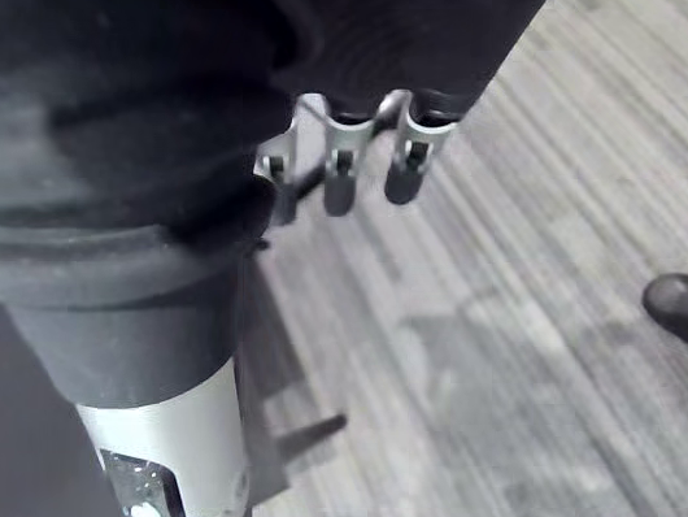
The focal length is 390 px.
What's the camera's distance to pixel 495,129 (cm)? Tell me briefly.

Roughly 64.7 cm from the viewpoint.

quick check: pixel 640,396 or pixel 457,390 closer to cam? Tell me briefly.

Pixel 640,396 sits closer.

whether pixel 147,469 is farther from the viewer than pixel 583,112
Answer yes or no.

no

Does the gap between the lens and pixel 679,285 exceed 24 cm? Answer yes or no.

yes

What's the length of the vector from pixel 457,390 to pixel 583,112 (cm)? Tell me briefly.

About 44.6 cm apart.

